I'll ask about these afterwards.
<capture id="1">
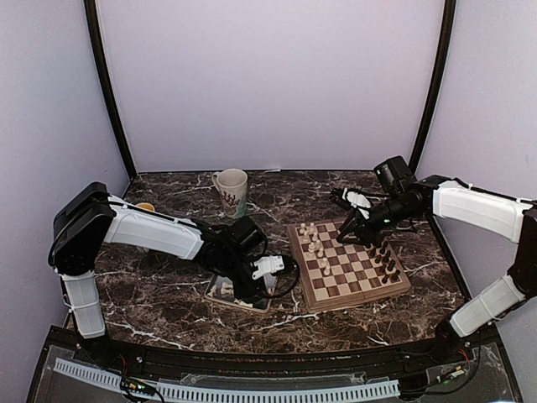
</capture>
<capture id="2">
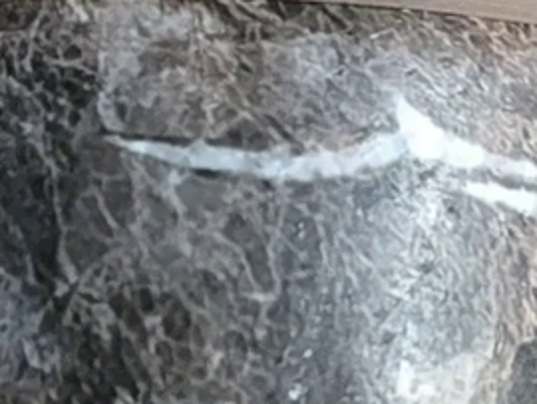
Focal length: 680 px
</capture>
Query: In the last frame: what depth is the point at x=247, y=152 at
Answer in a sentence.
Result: The z-distance from the camera to the point at x=247, y=152 is 10.3 centimetres.
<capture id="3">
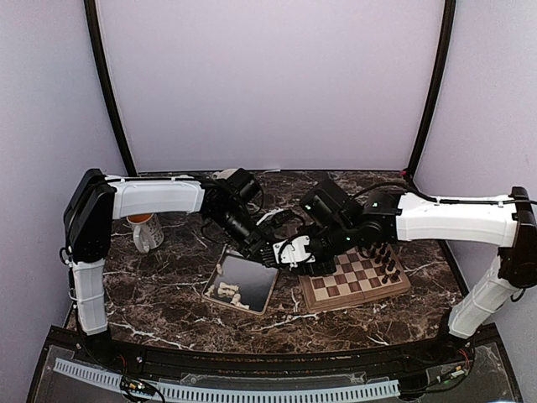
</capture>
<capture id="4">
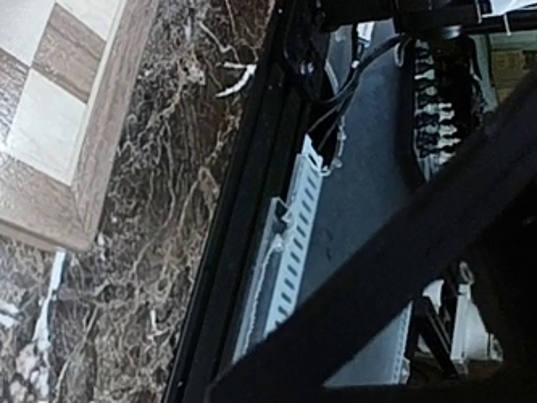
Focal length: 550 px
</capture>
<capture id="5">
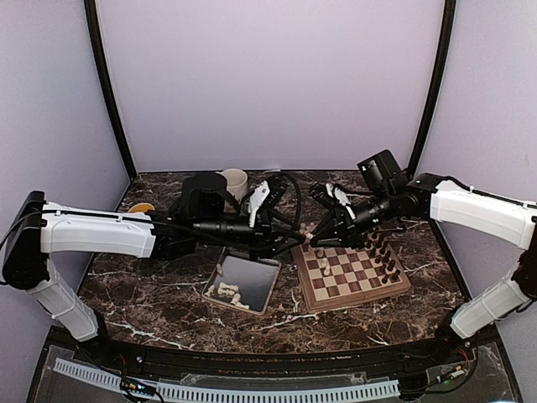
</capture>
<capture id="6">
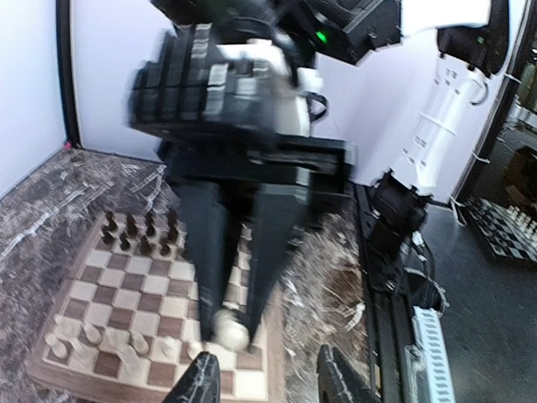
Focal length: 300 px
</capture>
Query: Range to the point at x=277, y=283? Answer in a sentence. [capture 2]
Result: The depth of the point at x=277, y=283 is 10.1 centimetres.
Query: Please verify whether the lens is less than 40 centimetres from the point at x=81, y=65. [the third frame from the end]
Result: Yes.
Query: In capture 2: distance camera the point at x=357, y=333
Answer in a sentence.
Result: The depth of the point at x=357, y=333 is 10.2 centimetres.
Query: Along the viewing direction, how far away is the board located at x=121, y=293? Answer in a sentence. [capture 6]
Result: The range from the camera to the board located at x=121, y=293 is 33.1 centimetres.
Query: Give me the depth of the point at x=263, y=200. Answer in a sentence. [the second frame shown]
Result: From the lens, the point at x=263, y=200 is about 10.2 centimetres away.
